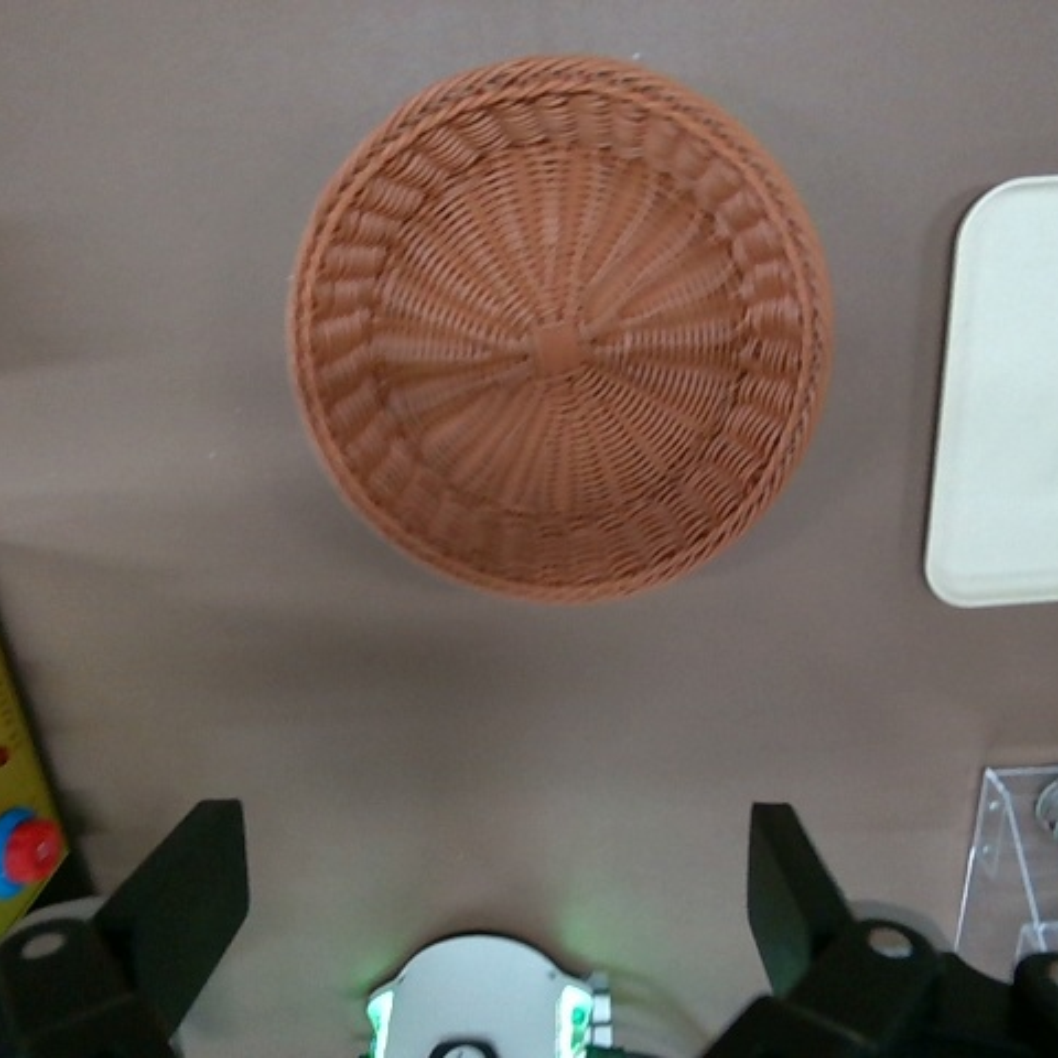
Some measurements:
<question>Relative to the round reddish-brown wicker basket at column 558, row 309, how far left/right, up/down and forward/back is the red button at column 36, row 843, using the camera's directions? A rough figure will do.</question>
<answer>36 centimeters left, 34 centimeters down, 9 centimeters forward</answer>
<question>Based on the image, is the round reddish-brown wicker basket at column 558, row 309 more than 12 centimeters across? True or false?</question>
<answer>True</answer>
